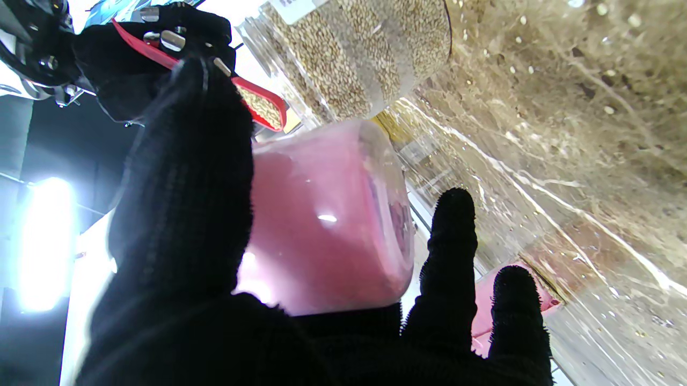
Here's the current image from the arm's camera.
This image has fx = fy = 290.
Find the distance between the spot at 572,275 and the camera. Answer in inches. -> 7.9 inches
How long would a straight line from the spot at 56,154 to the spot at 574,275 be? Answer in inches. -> 127.2 inches
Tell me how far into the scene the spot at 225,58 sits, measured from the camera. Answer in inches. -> 8.9 inches
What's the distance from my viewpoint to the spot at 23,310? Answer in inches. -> 68.0 inches
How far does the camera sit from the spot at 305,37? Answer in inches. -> 5.0 inches
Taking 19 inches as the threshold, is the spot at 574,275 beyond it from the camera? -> Nope
